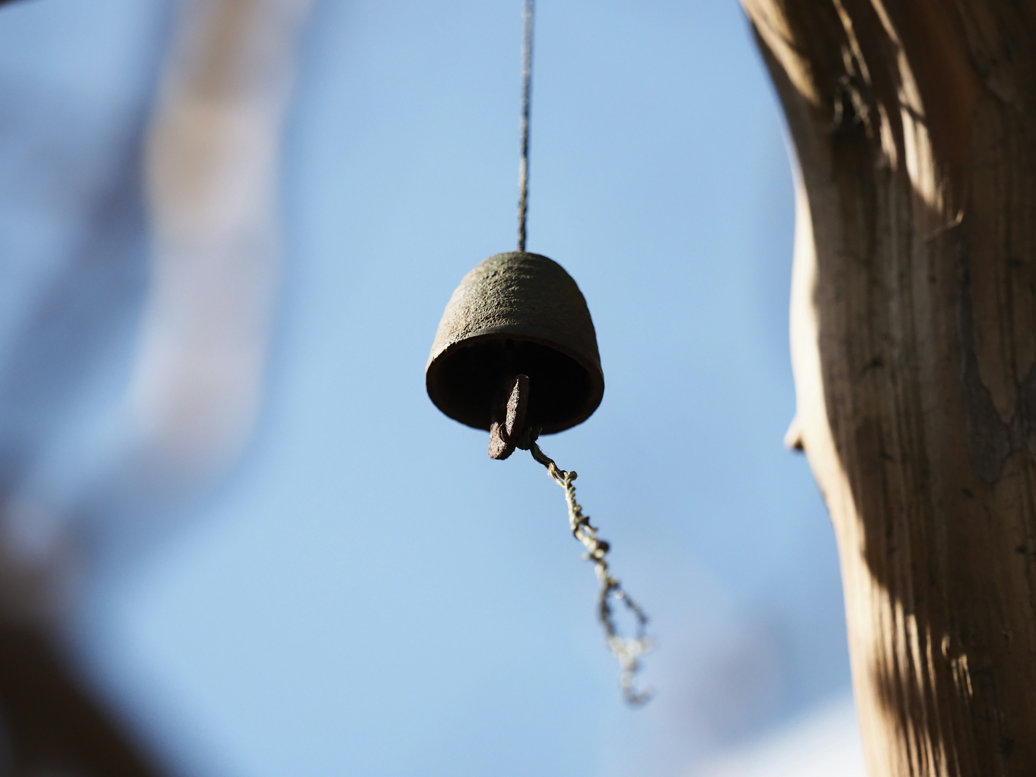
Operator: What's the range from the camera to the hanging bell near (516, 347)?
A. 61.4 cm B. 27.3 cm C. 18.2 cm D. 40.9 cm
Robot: A.
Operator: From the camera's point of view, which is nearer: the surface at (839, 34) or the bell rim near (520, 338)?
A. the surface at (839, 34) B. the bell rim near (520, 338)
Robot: B.
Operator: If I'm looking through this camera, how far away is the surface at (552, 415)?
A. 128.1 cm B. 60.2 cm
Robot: B.
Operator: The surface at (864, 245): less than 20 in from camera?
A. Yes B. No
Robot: B.
